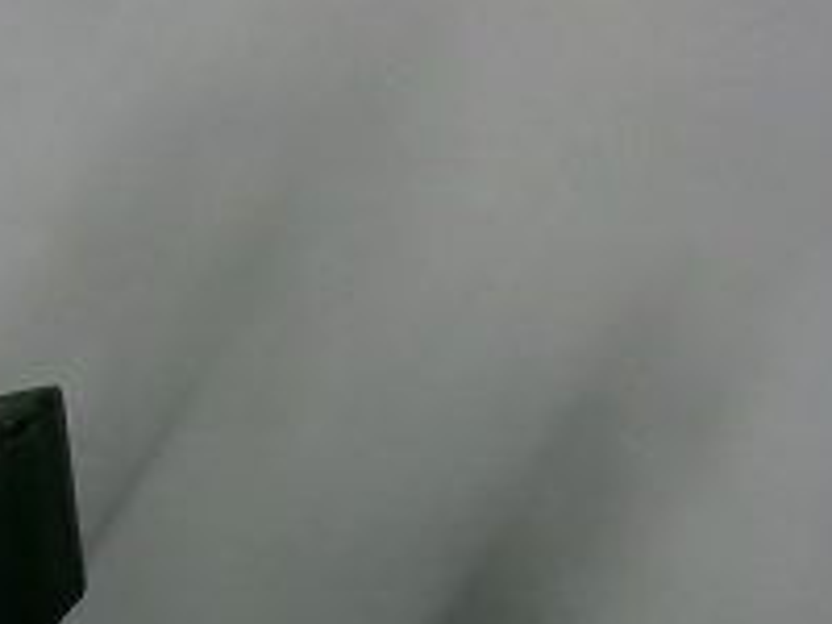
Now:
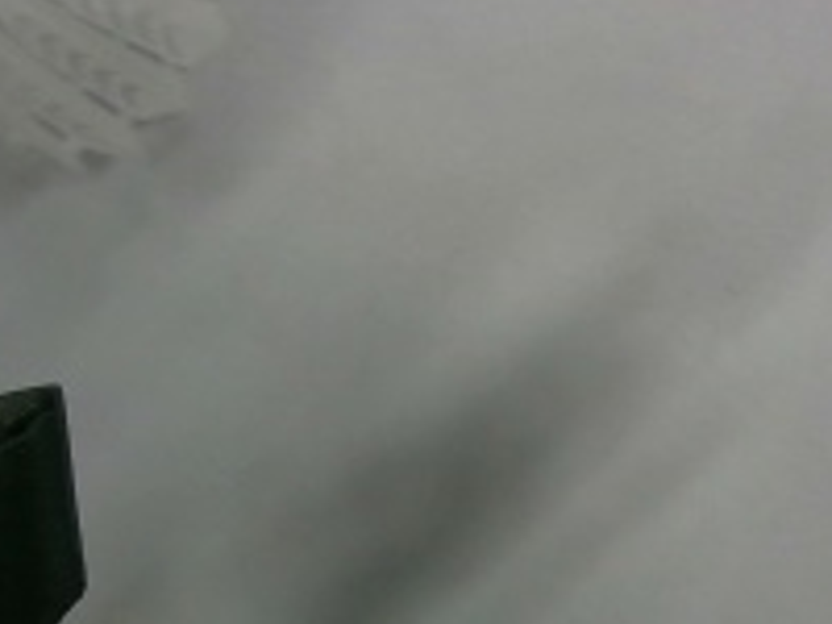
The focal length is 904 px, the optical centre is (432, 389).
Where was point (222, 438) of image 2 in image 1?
[215, 81]
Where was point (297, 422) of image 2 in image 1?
[270, 56]
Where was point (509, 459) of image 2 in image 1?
[443, 48]
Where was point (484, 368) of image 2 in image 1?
out of view
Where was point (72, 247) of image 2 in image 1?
out of view
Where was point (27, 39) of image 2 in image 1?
out of view
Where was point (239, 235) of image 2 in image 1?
out of view
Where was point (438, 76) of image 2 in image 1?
out of view
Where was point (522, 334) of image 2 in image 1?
out of view
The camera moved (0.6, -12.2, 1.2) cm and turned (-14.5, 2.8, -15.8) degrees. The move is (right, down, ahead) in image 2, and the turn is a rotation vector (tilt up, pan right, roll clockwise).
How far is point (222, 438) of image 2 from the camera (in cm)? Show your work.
Match in image 1: (215, 81)
Lens distortion: small
Corrected for the turn = (215, 81) rotated by (14.5, -2.8, 15.8) degrees = (275, -273)
Parallax in y = -273 - 438 = -711 px
Pixels from centre = -273 - 389 = -662 px
Depth = (focal length × move down - pixels from centre × move ahead) / parallax = (904 × (-12.2) - (-662) × 1.2) / (-711) = (-11028.8 - (-794.4)) / (-711) = -10234.4 / (-711) = 14.4 cm
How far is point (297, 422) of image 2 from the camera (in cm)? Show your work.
Match in image 1: (270, 56)
Lens distortion: small
Corrected for the turn = (270, 56) rotated by (14.5, -2.8, 15.8) degrees = (344, -285)
Parallax in y = -285 - 422 = -707 px
Pixels from centre = -285 - 389 = -674 px
Depth = (focal length × move down - pixels from centre × move ahead) / parallax = (904 × (-12.2) - (-674) × 1.2) / (-707) = (-11028.8 - (-808.8)) / (-707) = -10220 / (-707) = 14.5 cm
